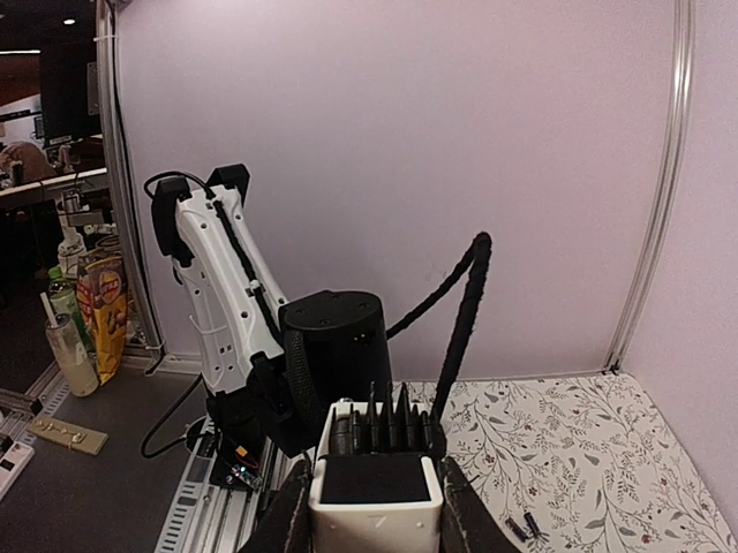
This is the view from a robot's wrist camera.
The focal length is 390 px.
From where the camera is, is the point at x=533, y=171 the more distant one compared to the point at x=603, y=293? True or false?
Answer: False
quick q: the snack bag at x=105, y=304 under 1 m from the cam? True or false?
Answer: True
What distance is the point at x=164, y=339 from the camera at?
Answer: 0.751 m
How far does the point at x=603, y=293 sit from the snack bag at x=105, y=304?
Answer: 1.005 m
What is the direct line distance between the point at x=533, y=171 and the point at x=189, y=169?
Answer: 0.584 m
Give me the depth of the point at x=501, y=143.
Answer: 0.596 m
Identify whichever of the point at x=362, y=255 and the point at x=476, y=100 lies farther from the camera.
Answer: The point at x=362, y=255
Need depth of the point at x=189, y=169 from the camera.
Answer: 0.605 m
